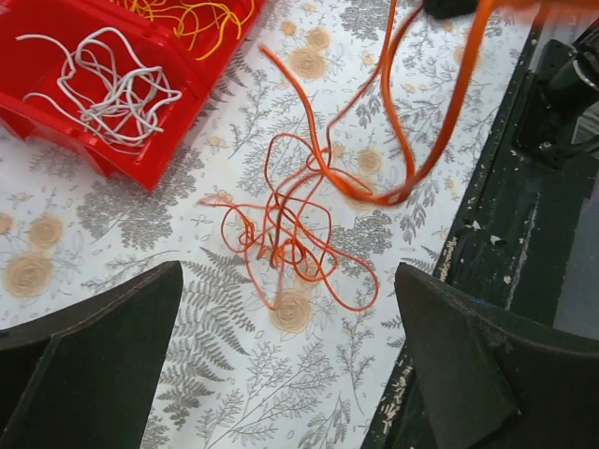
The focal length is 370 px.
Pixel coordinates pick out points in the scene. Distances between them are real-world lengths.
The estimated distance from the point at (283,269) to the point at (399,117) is 23.3 cm.
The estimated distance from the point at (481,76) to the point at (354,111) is 19.4 cm.
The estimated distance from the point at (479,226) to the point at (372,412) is 23.5 cm.
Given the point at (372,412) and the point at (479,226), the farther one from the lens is the point at (479,226).
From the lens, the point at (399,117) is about 43.7 cm away.
